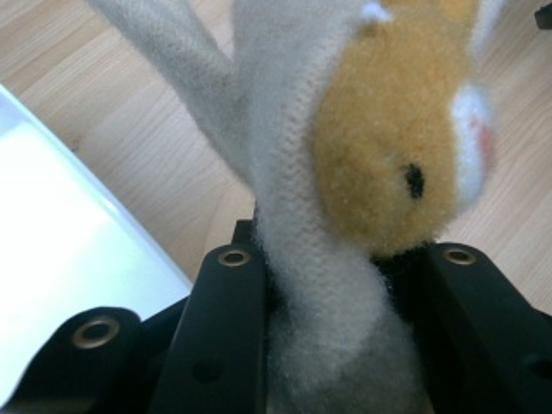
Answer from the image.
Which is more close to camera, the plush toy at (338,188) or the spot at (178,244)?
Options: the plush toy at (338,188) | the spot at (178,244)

the plush toy at (338,188)

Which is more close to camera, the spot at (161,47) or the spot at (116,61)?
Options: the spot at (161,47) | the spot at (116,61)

the spot at (161,47)

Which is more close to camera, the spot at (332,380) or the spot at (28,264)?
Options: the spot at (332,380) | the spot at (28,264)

the spot at (332,380)

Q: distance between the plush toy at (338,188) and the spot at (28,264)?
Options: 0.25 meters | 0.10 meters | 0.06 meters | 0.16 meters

0.25 meters

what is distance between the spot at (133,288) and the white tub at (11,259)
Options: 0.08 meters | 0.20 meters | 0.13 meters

0.08 meters

